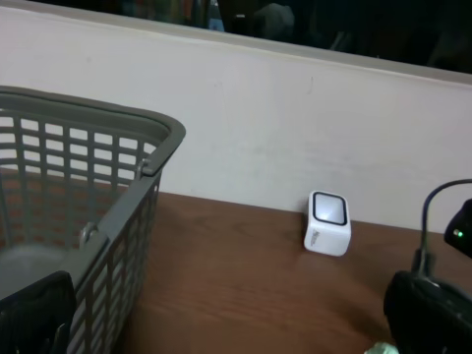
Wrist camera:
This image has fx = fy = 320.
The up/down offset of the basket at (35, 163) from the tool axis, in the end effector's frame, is 10.9 cm down.
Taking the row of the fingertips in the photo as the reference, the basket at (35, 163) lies above it.
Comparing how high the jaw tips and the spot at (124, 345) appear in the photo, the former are higher.
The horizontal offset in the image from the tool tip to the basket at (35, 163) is 26.8 cm to the left.
